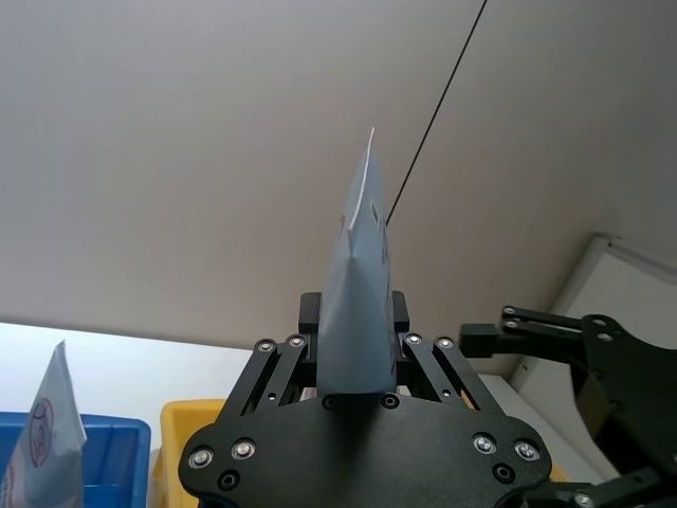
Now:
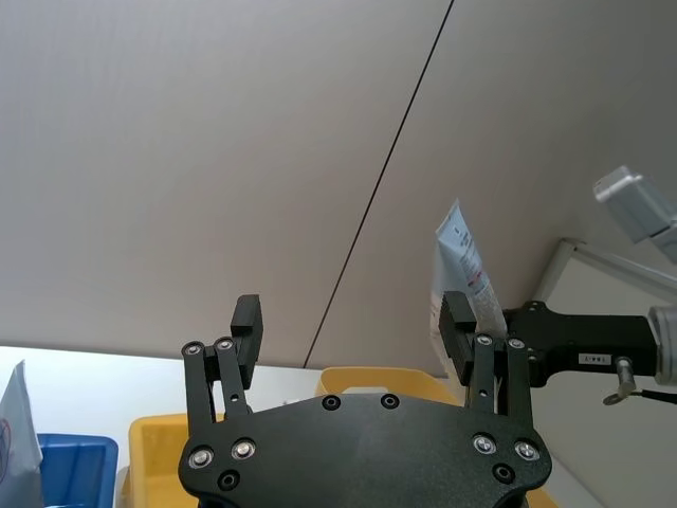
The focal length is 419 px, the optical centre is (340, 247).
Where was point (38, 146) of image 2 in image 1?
[72, 127]
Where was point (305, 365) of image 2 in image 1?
hidden
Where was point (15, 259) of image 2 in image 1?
[48, 241]
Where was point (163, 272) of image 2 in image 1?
[191, 257]
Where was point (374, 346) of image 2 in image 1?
hidden
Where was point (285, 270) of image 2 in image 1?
[312, 258]
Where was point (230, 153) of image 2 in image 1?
[261, 138]
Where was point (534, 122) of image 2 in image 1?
[573, 110]
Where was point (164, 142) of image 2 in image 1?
[196, 125]
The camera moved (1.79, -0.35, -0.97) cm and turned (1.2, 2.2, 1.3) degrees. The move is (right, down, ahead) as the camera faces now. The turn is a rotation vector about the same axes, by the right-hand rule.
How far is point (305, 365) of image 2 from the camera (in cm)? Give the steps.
Match in image 1: hidden, so can't triangulate
Depth by eye ≈ 69.3 cm
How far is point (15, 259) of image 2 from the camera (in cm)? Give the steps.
Match in image 1: (48, 241)
Lens distortion: small
Corrected for the turn = (48, 241) rotated by (-1.2, -2.2, -1.3) degrees = (23, 257)
Shift in x = 23 − 15 = 8 px, too small to triangulate
Depth by eye ≈ 47.3 cm
